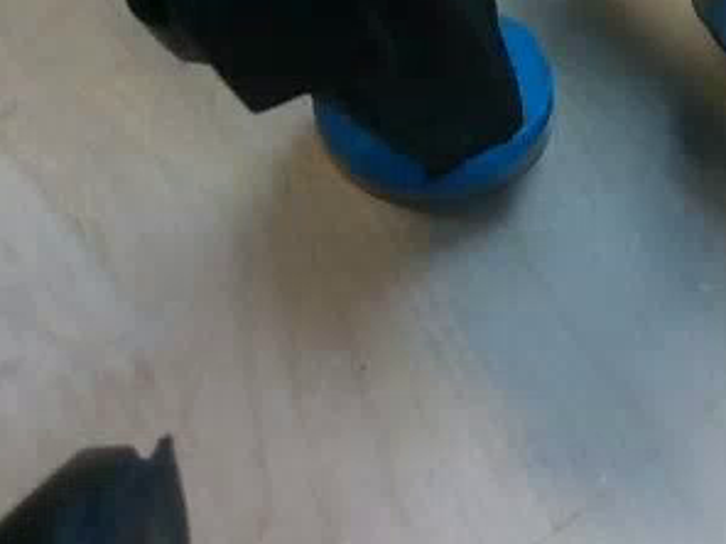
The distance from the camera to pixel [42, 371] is 29.0 centimetres.
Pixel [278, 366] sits 28.6 centimetres from the camera.
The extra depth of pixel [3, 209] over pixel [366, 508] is 5.2 centimetres.
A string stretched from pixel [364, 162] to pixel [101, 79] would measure 7.1 centimetres.
